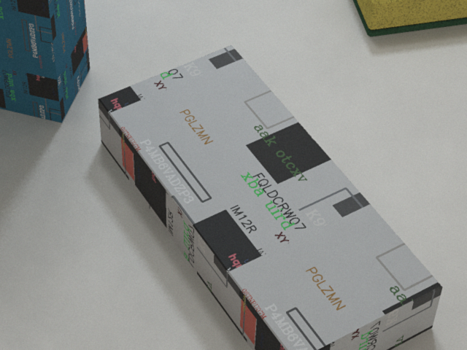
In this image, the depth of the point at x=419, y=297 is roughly 71.4 centimetres.
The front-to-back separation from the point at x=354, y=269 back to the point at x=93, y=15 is 19.7 centimetres.
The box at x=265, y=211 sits 75.1 centimetres from the camera.
